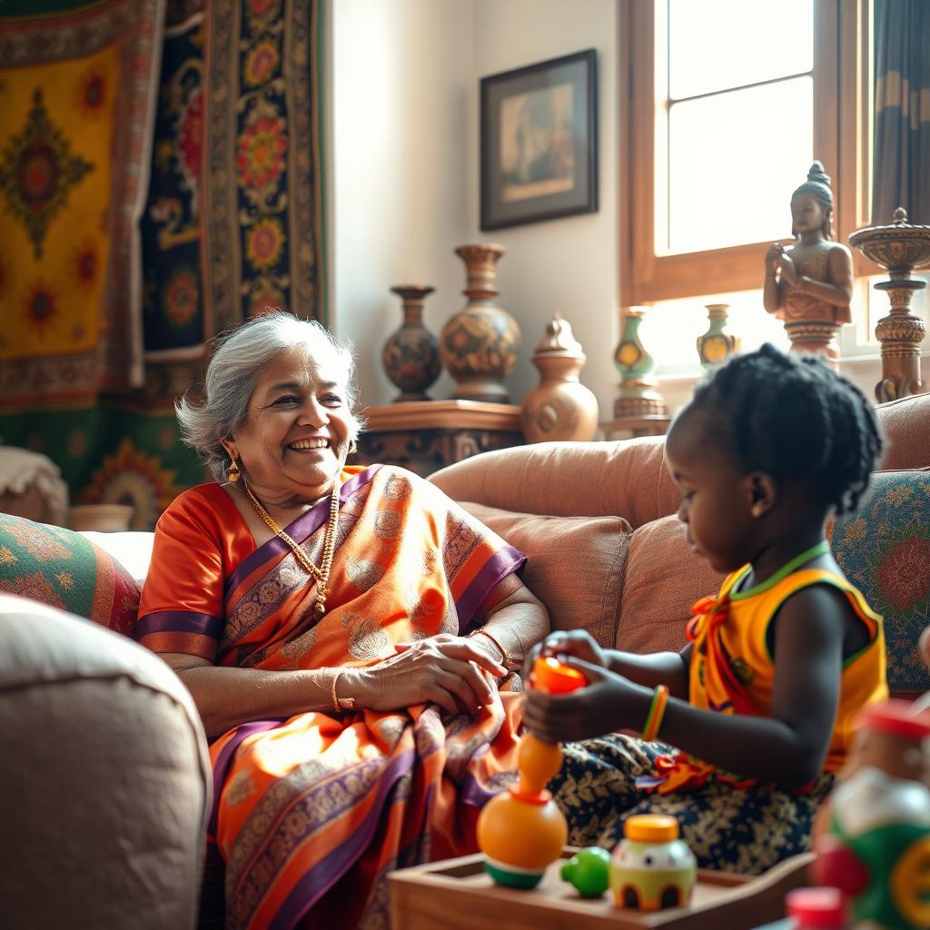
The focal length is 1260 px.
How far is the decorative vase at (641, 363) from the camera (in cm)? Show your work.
Opposite edges: (635, 306), (639, 418)
Real size ≈ 32.4 cm
Size in pixels = √((639 - 635)² + (418 - 306)²) = 112 px
Depth = focal length · real size / size in pixels = 1260 · 32.4 / 112 = 364.5 cm
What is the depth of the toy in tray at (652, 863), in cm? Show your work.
Opposite edges: (652, 814), (652, 912)
Real size ≈ 8.4 cm
Size in pixels = 912 - 814 = 98 px
Depth = focal length · real size / size in pixels = 1260 · 8.4 / 98 = 108.0 cm
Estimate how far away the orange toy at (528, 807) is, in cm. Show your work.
Opposite edges: (577, 670), (502, 886)
Real size ≈ 21.6 cm
Size in pixels = √((577 - 502)² + (886 - 670)²) = 229 px
Depth = focal length · real size / size in pixels = 1260 · 21.6 / 229 = 118.8 cm
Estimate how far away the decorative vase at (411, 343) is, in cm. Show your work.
Opposite edges: (403, 285), (415, 401)
Real size ≈ 37.0 cm
Size in pixels = √((415 - 403)² + (401 - 285)²) = 117 px
Depth = focal length · real size / size in pixels = 1260 · 37.0 / 117 = 398.5 cm
